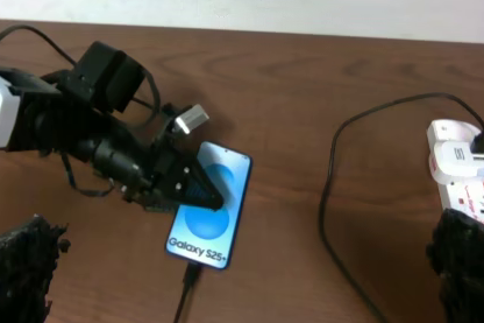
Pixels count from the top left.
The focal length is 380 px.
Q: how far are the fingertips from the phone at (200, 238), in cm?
about 37.5 cm
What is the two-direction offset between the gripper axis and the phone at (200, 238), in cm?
4.3 cm to the left, 25.1 cm down
